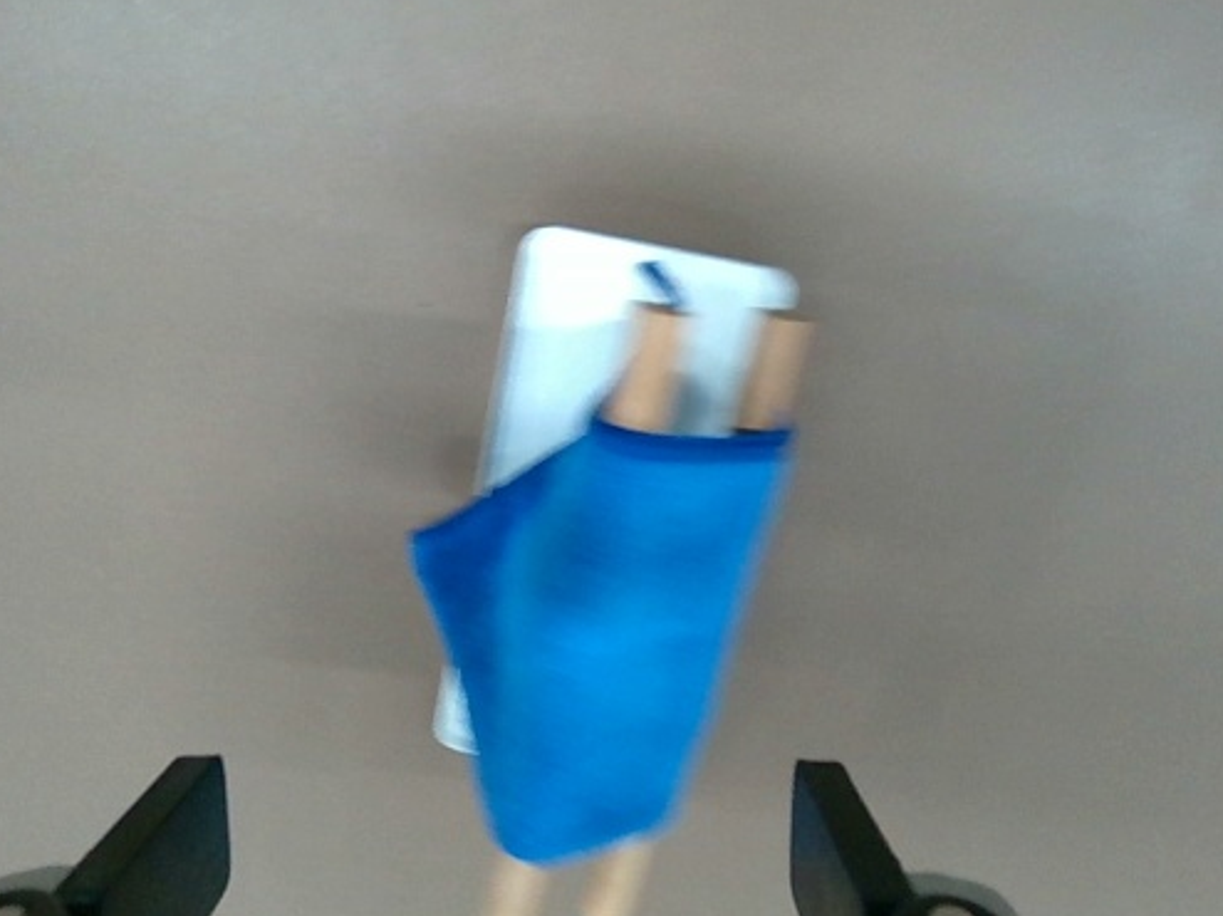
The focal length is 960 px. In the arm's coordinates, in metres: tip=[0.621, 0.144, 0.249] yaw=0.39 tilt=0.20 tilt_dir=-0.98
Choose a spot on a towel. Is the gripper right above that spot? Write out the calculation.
Towel: pixel (587, 587)
Spot straight below the gripper: (518, 493)
Error right in the image ≈ 0.021 m
Error up in the image ≈ -0.014 m
Image right, in the arm's axes = (cos(yaw), sin(yaw)) = (cos(0.39), sin(0.39)) = (0.925, 0.380)
Image up, in the arm's axes = (-sin(yaw), cos(yaw)) = (-0.380, 0.925)
Move = error right × image right + error up × image up = 0.021 × (0.925, 0.380) + (-0.014) × (-0.380, 0.925) = (0.025, -0.005) m
Goal = tip + move = (0.621, 0.144) + (0.025, -0.005) = (0.646, 0.139) m
Length of the move = √(0.025² + (-0.005)²) = 0.025 m
Lined up (within 0.02 m)? 0.025 ≥ 0.02, so no
